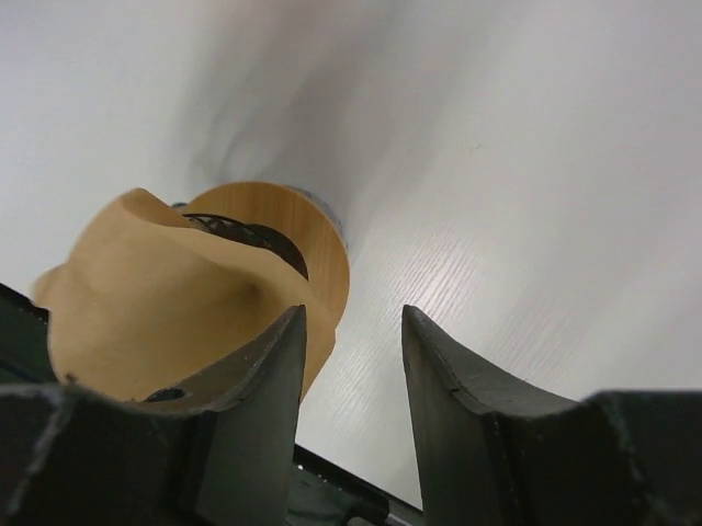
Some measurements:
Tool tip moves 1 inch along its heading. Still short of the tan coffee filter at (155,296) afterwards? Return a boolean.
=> False
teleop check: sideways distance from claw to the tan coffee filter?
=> 3.0 inches to the left
